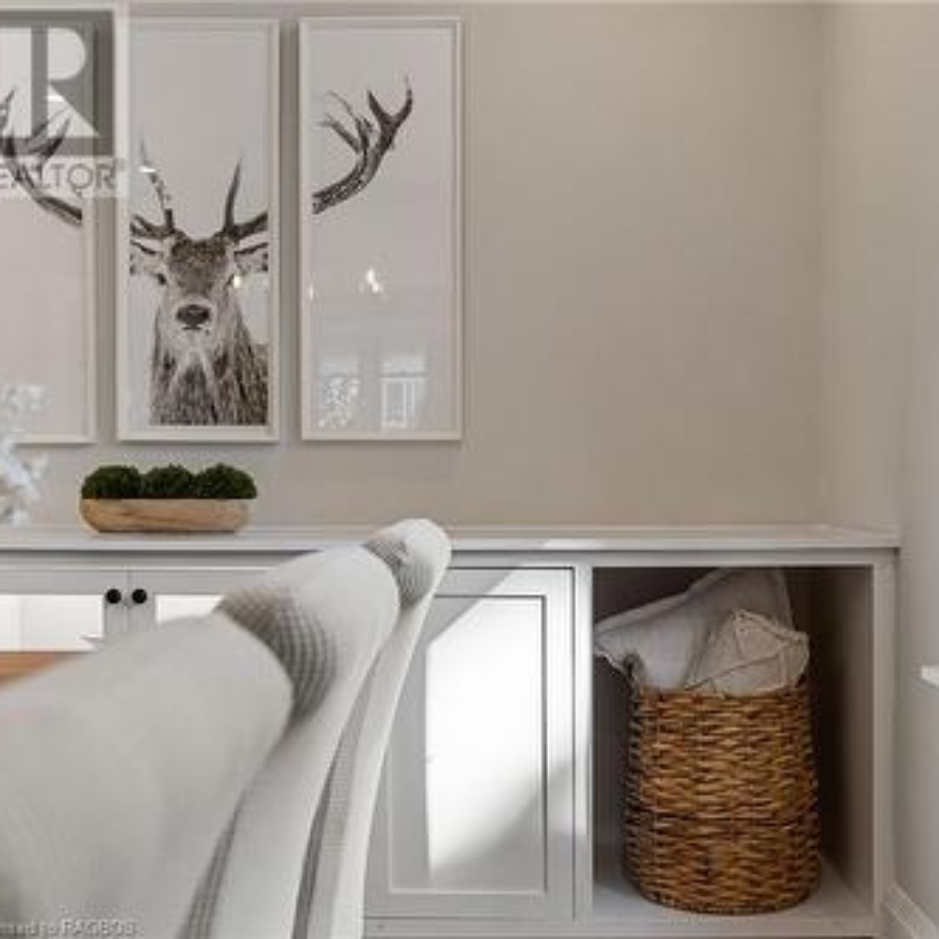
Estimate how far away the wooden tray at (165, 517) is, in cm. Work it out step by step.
Opposite edges: (81, 516), (250, 516)
Real size: about 34.8 cm
Size in pixels = 250 - 81 = 169 px
Focal length: about 1330 px
Depth = focal length * real size / size in pixels = 1330 * 34.8 / 169 = 273.9 cm
